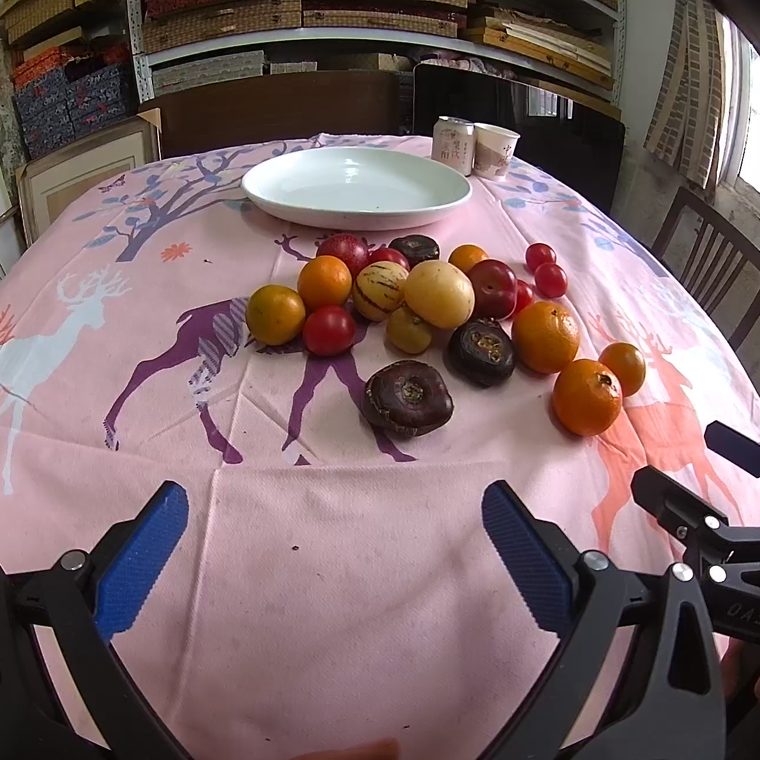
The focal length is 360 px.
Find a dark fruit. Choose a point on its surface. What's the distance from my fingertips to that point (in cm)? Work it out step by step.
Where the fingertips would meet: at (333, 479), depth ≈ 13.1 cm
Dark fruit: at (408, 399), depth ≈ 17.2 cm
Forward = object depth − fingertip depth = 17.2 − 13.1 = 4.1 cm
Right of the fingertips ≈ 3.7 cm
Down from the fingertips ≈ -2.8 cm
Total distance = √(forward² + right² + down²) = √(4.1² + 3.7² + (-2.8)²) = 6.2 cm
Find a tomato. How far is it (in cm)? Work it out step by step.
Position in the image: (331, 325)
Edge pixels: (303, 330), (355, 330)
Size in pixels = 355 − 303 = 52 px
True size ≈ 3.0 cm
Distance from the camera = focal length × true size / size in pixels = 360 × 3.0 / 52 = 20.8 cm
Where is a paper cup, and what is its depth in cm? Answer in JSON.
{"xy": [496, 144], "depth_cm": 40.1}
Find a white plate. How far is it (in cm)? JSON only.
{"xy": [331, 188], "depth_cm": 38.8}
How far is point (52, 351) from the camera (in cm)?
22.4
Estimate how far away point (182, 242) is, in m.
0.32
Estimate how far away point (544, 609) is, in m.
0.06
